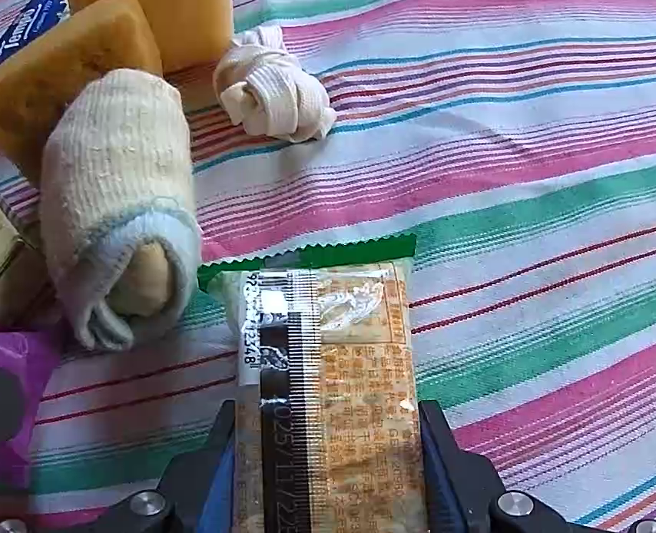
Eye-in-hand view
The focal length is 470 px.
the point at (276, 491) vs the point at (9, 469) closest: point at (276, 491)
the point at (482, 475) or the point at (522, 133) farther away: point at (522, 133)
range the point at (161, 160) to the point at (482, 475) (cm): 11
